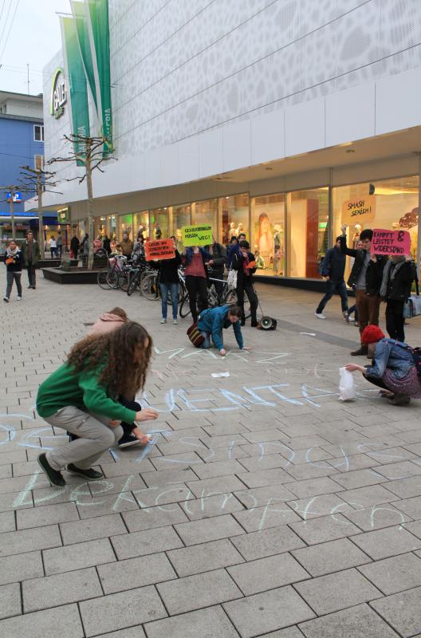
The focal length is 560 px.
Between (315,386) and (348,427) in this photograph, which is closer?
(348,427)

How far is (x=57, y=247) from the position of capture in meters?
39.1

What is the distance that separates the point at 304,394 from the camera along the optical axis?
6070mm

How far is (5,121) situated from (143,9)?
36992 millimetres

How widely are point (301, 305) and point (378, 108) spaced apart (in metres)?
5.00

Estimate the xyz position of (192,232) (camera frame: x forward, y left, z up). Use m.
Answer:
(10.80, 0.35, 1.67)

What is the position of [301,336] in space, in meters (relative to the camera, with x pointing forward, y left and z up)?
(9.69, -1.58, -0.30)

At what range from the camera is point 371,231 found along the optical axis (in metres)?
8.66

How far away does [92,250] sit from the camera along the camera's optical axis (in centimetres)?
2014

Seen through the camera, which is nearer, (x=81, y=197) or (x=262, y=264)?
(x=262, y=264)

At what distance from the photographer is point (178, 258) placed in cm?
1045

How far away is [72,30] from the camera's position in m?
31.7

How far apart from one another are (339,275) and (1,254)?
3451 cm

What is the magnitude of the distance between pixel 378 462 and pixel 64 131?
39.2 metres

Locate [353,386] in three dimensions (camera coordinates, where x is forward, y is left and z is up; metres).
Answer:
(5.80, -1.48, -0.70)

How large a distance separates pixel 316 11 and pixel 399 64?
3.41 m

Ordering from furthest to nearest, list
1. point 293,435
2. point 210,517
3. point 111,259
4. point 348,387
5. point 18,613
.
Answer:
point 111,259, point 348,387, point 293,435, point 210,517, point 18,613

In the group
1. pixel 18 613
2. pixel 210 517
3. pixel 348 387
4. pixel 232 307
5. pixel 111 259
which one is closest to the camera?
pixel 18 613

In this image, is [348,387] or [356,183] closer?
[348,387]

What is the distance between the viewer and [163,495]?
3.68 metres

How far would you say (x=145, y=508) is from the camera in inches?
138

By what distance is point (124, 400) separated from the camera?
14.5ft

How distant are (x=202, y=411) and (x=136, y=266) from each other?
1094 centimetres
